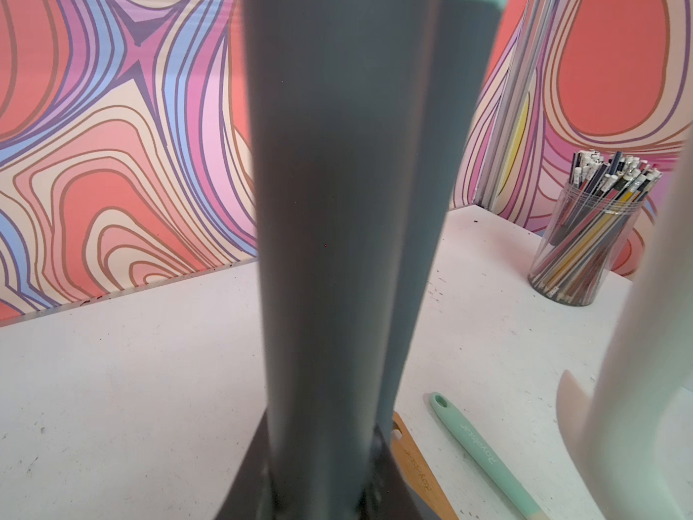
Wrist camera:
With respect to the fingers, the mint-green handle @ [457, 423] is located on the right.
The mint-green handle @ [457, 423] lies ahead of the gripper tips, along the gripper axis, by 14.0 centimeters.
